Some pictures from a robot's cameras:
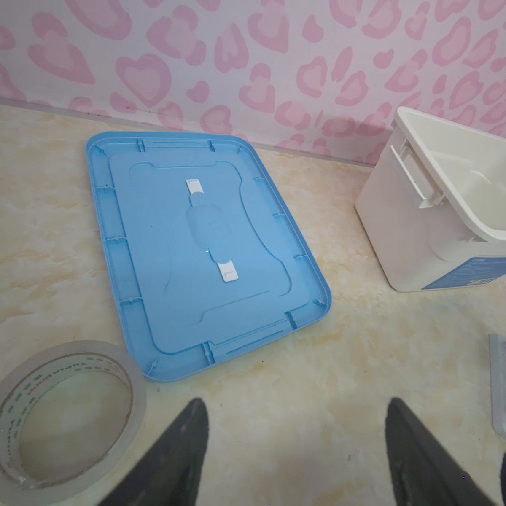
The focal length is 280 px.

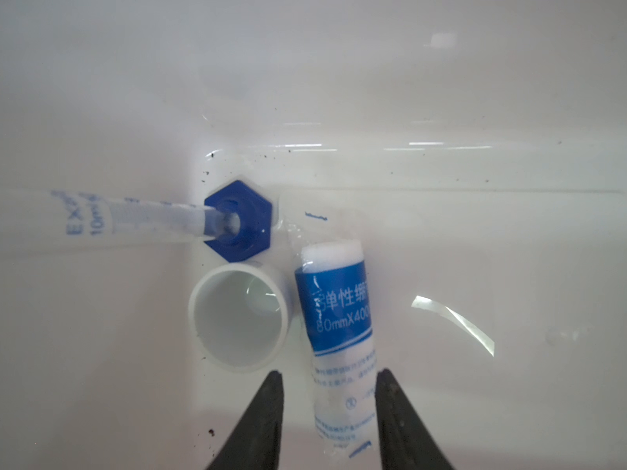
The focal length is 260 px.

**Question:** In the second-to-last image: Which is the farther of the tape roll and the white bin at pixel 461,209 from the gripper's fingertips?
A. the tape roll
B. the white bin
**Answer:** B. the white bin

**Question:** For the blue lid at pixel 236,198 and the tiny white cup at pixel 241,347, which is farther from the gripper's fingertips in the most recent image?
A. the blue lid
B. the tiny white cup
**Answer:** A. the blue lid

